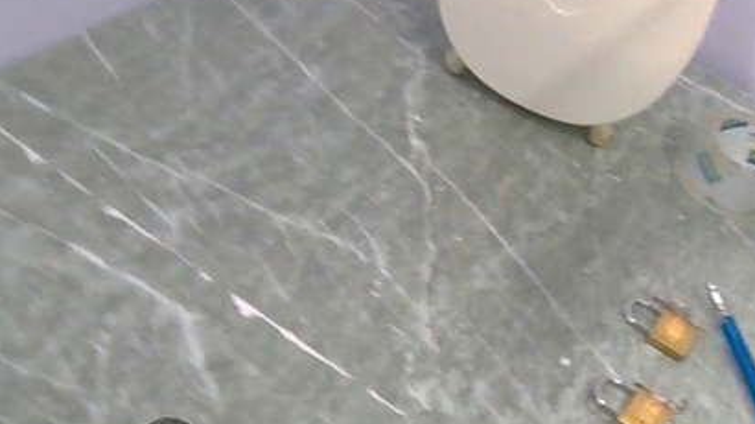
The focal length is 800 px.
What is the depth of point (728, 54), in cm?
93.8
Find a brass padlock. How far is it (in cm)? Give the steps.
Position in the image: (669, 327)
Opposite edges: (631, 302), (692, 343)
Apparent size = sqrt((692 - 631)^2 + (343 - 302)^2) = 73 px
Actual size ≈ 5.6 cm
Distance from the camera = focal length * actual size / apparent size = 800 * 5.6 / 73 = 61.4 cm
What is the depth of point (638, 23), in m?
0.64
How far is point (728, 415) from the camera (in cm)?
57.8
